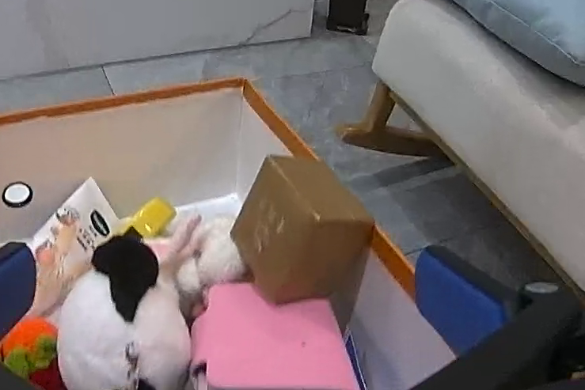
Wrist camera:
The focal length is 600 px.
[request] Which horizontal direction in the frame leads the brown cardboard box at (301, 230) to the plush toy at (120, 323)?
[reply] left
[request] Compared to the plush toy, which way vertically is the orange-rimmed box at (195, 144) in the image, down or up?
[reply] up
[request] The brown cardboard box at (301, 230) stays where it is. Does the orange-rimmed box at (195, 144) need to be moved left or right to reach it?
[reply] right
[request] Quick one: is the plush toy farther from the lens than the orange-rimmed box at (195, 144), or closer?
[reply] closer
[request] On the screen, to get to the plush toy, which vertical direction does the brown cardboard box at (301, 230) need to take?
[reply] down
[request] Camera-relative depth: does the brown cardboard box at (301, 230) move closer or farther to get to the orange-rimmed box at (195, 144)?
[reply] farther
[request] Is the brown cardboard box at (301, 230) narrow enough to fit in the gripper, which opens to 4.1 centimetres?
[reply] no
